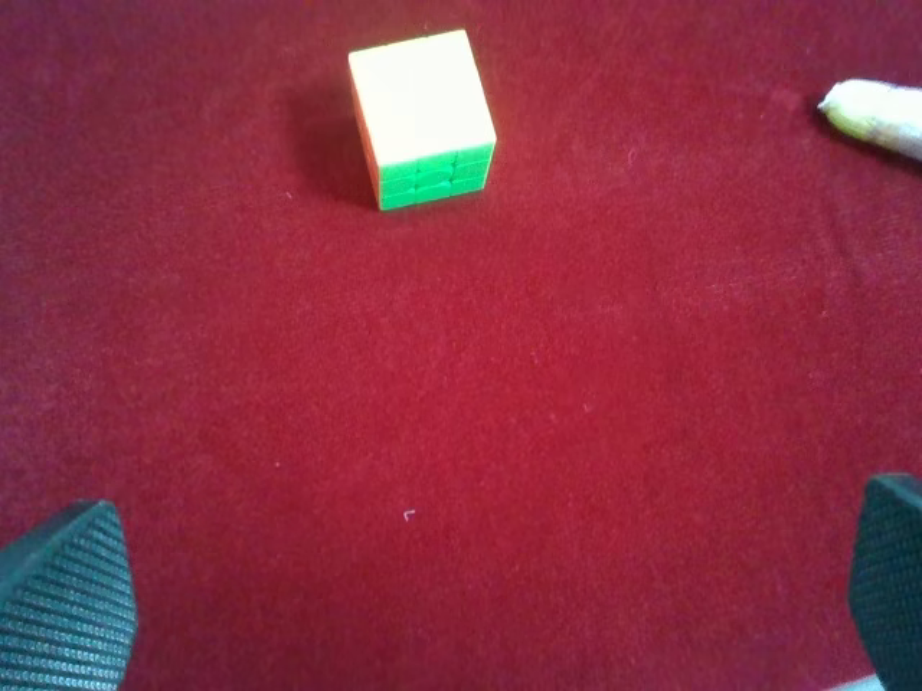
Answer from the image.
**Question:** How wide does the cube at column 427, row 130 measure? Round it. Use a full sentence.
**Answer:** The true width of the cube at column 427, row 130 is 6 cm.

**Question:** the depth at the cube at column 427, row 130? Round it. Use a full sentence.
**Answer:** The image puts the cube at column 427, row 130 at a depth of 40 cm.

